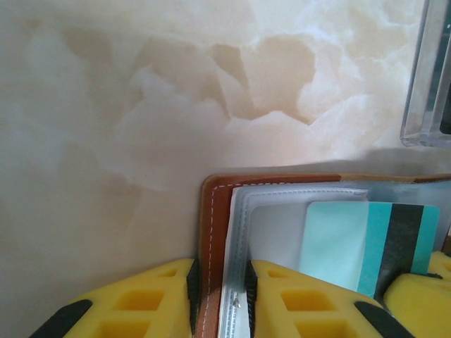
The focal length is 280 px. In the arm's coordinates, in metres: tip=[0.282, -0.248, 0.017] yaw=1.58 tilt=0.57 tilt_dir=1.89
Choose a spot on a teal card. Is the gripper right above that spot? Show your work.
Teal card: pixel (338, 239)
Going straight down, the gripper lands at: (223, 272)
Gap right in the image ≈ 0.048 m
Gap up in the image ≈ 0.003 m
Image right, in the arm's axes = (cos(yaw), sin(yaw)) = (cos(1.58), sin(1.58)) = (-0.009, 1.000)
Image up, in the arm's axes = (-sin(yaw), cos(yaw)) = (-1.000, -0.009)
Move = gap right * image right + gap up * image up = 0.048 * (-0.009, 1.000) + 0.003 * (-1.000, -0.009) = (-0.003, 0.048) m
Goal = tip + move = (0.282, -0.248) + (-0.003, 0.048) = (0.279, -0.200) m
Length of the move = sqrt((-0.003)^2 + 0.048^2) = 0.048 m
Lined up (within 0.02 m)? 0.048 >= 0.02, so no
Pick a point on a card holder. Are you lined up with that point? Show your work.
Card holder: pixel (213, 211)
Going straight down, the gripper lands at: (223, 272)
Gap right in the image ≈ -0.003 m
Gap up in the image ≈ 0.023 m
Image right, in the arm's axes = (cos(yaw), sin(yaw)) = (cos(1.58), sin(1.58)) = (-0.009, 1.000)
Image up, in the arm's axes = (-sin(yaw), cos(yaw)) = (-1.000, -0.009)
Move = gap right * image right + gap up * image up = -0.003 * (-0.009, 1.000) + 0.023 * (-1.000, -0.009) = (-0.023, -0.003) m
Goal = tip + move = (0.282, -0.248) + (-0.023, -0.003) = (0.259, -0.251) m
Length of the move = sqrt((-0.023)^2 + (-0.003)^2) = 0.023 m
Lined up (within 0.02 m)? 0.023 >= 0.02, so no
